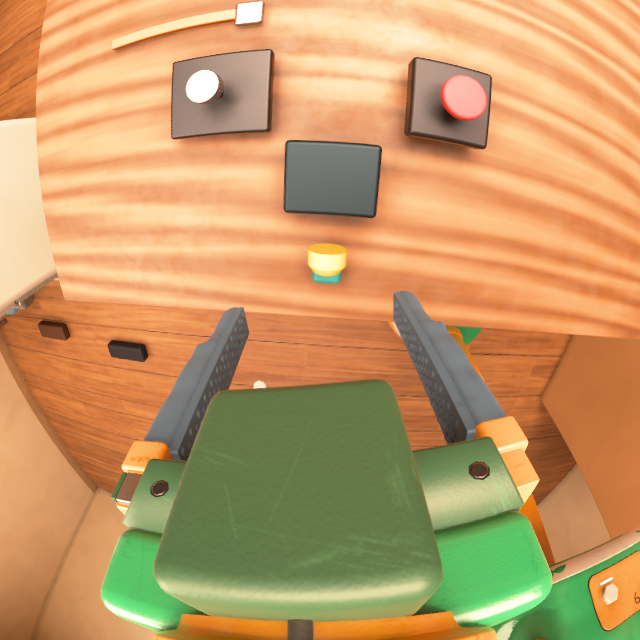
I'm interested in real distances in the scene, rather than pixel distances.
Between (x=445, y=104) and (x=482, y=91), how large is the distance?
0.042m

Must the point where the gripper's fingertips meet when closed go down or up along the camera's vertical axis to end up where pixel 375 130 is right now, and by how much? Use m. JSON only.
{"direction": "up", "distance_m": 0.211}

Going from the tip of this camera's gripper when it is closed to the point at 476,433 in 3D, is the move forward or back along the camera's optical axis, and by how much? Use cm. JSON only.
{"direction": "back", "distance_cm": 9.5}

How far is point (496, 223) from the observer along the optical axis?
347 mm

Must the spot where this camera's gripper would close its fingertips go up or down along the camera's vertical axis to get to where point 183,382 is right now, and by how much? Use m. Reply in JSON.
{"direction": "down", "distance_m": 0.027}

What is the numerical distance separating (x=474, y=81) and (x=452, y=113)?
0.139 feet

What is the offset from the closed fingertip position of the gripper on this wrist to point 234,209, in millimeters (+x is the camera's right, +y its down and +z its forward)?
(-106, -133, 192)

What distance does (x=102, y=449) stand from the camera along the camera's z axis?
6.771ft

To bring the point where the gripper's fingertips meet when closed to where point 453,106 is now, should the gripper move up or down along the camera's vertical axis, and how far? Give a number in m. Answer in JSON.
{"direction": "up", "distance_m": 0.191}

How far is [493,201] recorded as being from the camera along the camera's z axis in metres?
0.333

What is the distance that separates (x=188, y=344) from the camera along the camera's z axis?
55.54 inches

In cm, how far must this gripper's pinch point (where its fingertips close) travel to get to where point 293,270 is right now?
24.0

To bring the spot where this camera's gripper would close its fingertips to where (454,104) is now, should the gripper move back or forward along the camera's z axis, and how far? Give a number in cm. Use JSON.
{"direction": "forward", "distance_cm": 5.0}

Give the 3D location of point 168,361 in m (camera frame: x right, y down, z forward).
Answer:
(-0.783, 0.215, 1.476)

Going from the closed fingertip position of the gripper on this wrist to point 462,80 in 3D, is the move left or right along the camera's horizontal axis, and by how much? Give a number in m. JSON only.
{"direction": "right", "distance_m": 0.130}

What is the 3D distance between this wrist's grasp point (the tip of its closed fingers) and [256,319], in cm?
118.1

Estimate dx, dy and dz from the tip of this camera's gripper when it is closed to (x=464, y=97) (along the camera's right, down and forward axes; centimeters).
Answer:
(13.3, -20.0, 4.5)

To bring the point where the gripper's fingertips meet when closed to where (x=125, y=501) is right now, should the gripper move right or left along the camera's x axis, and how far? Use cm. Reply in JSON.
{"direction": "left", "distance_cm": 4.9}

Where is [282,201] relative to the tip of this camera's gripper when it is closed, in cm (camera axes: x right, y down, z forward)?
(-4.5, -13.8, 18.6)

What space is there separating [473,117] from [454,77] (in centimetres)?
4.2
